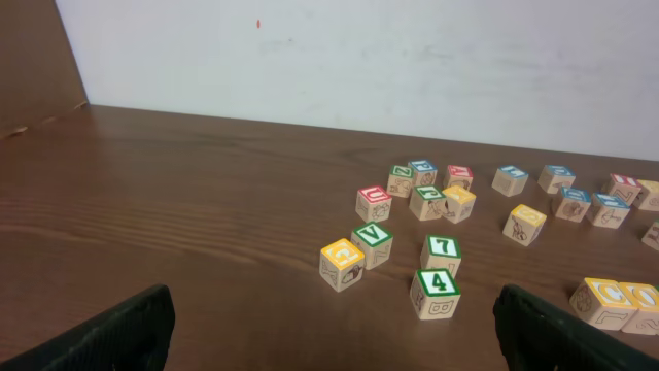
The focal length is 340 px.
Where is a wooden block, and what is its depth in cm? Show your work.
Pixel: (436, 290)
Edge pixels: (410, 294), (459, 294)
Size in the image = 459 - 410 = 49 px
Real size ≈ 4.2 cm
Depth = focal length · real size / size in the image = 340 · 4.2 / 49 = 29.1 cm
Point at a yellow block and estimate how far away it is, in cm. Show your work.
Pixel: (456, 192)
Edge pixels: (448, 188), (469, 200)
Size in the image = √((469 - 448)² + (200 - 188)²) = 24 px
Real size ≈ 2.8 cm
Depth = focal length · real size / size in the image = 340 · 2.8 / 24 = 39.7 cm
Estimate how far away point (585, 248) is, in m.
0.375
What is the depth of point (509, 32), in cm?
50.9
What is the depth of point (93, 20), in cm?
57.0
